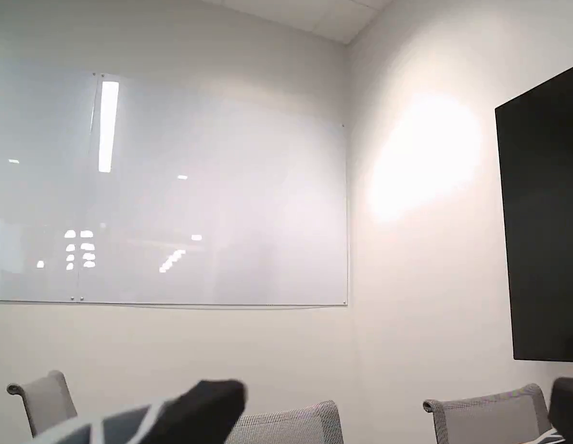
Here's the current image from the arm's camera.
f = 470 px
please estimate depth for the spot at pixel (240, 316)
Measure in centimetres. 265.0 centimetres
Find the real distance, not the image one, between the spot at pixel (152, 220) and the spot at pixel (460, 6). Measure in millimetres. 1888 millimetres
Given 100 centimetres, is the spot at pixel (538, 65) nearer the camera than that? No
